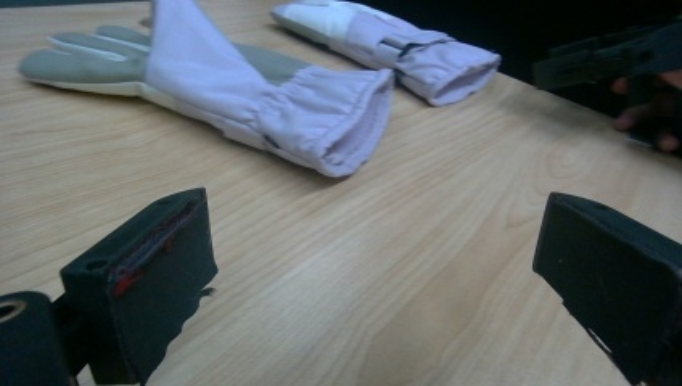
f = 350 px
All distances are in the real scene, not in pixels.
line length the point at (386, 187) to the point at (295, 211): 59 mm
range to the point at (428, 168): 229 mm
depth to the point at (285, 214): 177 mm
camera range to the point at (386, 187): 207 mm
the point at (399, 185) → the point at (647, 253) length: 150 mm
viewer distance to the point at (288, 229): 170 mm
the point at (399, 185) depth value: 210 mm
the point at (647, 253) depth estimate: 62 mm
